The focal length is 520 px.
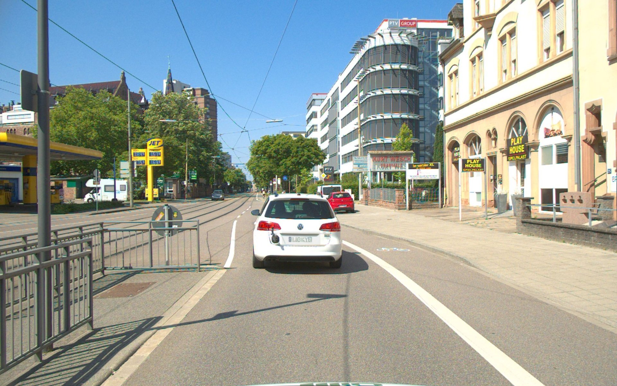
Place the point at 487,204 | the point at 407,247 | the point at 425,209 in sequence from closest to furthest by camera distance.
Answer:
the point at 407,247
the point at 487,204
the point at 425,209

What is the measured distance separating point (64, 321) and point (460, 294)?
5.34 meters

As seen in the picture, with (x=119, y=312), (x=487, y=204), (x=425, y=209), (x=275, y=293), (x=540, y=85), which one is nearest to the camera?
(x=119, y=312)

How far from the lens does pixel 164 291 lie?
784 centimetres

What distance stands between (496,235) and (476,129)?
44.5 feet

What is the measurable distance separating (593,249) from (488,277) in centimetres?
384

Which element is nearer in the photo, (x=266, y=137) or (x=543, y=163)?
(x=543, y=163)

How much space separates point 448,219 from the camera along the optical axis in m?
22.5

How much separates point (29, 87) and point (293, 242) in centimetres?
509

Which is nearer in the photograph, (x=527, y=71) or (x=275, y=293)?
(x=275, y=293)

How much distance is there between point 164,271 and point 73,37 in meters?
5.26

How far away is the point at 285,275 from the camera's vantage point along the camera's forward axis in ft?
30.6

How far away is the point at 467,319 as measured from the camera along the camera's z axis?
6.25 m

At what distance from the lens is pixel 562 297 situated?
762cm

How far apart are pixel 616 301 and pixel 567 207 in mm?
8433

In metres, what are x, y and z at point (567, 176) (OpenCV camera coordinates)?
(9.04, -0.47, 18.45)

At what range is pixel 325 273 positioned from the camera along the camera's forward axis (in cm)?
963

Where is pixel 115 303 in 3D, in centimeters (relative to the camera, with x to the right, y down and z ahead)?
(-274, 150, 718)

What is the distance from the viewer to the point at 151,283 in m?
8.63

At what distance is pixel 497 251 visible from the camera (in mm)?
12158

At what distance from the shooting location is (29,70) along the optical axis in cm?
482

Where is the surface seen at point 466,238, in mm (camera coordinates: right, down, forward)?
(4369, 1331, 14813)
